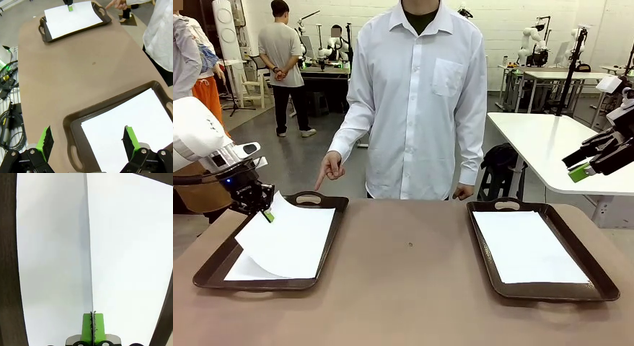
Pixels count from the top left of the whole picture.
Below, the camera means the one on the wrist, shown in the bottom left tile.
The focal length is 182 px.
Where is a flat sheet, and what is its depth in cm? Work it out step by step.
Position in the image: (51, 256)
Edge pixels: (18, 259), (90, 255)
Size in pixels = sqrt((90 - 18)^2 + (259 - 255)^2) = 72 px
Real size: about 7.3 cm
Distance = focal length * real size / size in pixels = 182 * 7.3 / 72 = 18.5 cm
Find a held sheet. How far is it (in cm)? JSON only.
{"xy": [136, 250], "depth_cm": 21.5}
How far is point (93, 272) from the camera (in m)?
0.198
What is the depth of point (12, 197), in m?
0.141
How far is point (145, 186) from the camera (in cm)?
18.6
